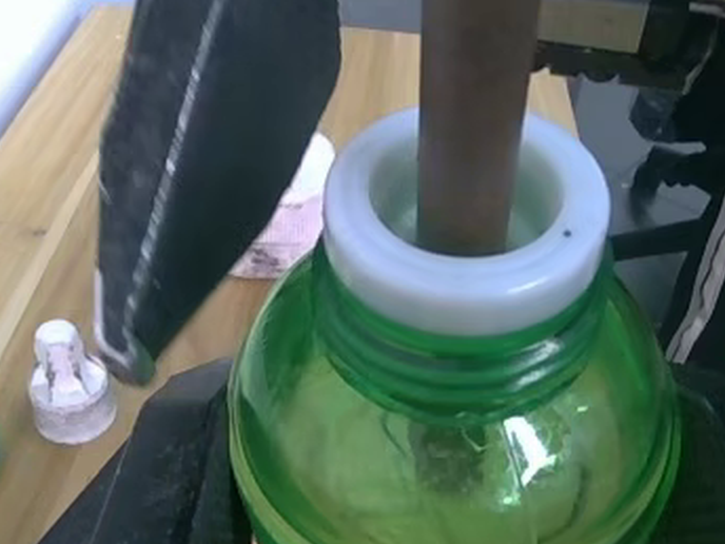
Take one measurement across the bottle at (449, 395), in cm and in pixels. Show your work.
Actual size ≈ 3.9 cm
Opposite edges: (234, 468), (650, 328)
Apparent size = √((650 − 234)² + (468 − 328)²) = 439 px
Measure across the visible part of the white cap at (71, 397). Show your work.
Actual size ≈ 4.1 cm
Opposite edges: (56, 321), (80, 441)
Apparent size = √((80 − 56)² + (441 − 321)²) = 122 px
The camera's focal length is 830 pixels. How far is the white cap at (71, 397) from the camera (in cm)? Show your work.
Depth = focal length × actual size / apparent size = 830 × 4.1 / 122 = 27.9 cm
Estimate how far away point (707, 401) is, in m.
0.07
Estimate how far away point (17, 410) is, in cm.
27.9
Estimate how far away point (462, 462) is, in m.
0.06
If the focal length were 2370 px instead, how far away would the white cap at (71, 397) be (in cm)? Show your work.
Depth = focal length × actual size / apparent size = 2370 × 4.1 / 122 = 79.6 cm
